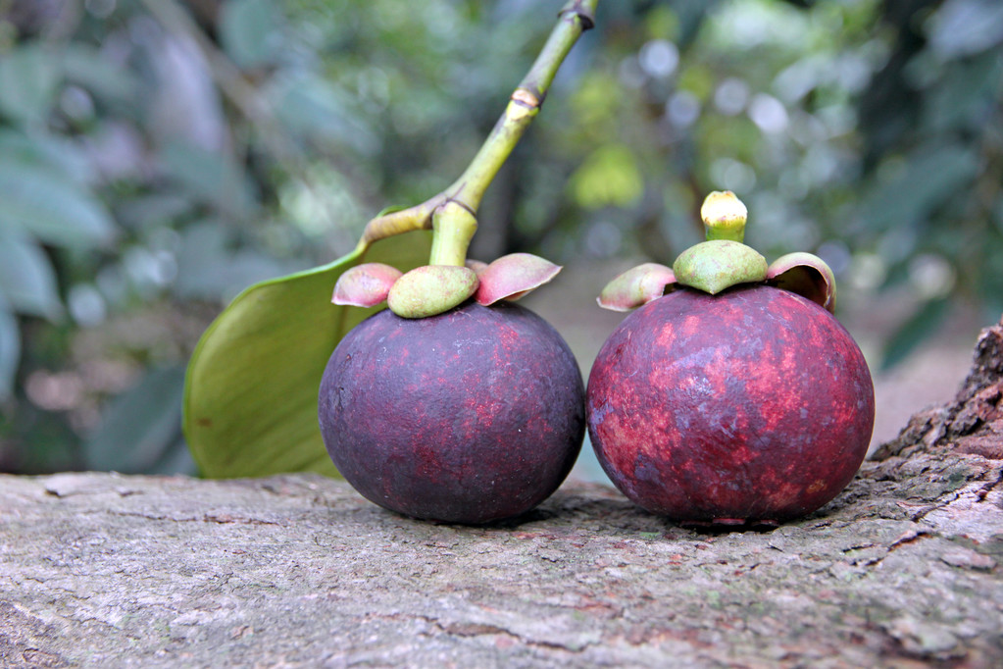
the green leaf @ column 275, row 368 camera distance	31.1 cm
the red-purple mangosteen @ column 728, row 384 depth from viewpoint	24.5 cm
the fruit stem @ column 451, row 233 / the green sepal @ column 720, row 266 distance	6.2 cm
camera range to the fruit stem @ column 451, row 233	27.9 cm
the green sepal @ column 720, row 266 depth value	25.6 cm
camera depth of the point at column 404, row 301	26.4 cm
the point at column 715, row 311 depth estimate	25.4 cm
